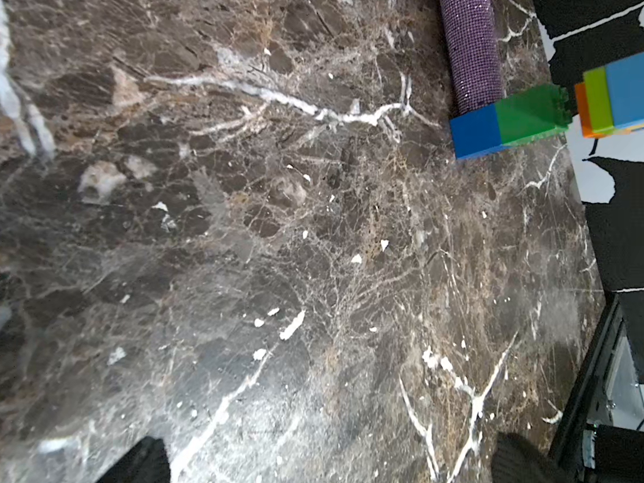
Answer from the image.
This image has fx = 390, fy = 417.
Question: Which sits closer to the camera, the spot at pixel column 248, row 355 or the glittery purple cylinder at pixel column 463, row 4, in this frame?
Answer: I'd say the spot at pixel column 248, row 355.

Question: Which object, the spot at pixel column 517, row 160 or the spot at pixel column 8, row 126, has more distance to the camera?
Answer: The spot at pixel column 517, row 160 is the farther one.

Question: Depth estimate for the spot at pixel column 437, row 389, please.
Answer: About 0.271 m.

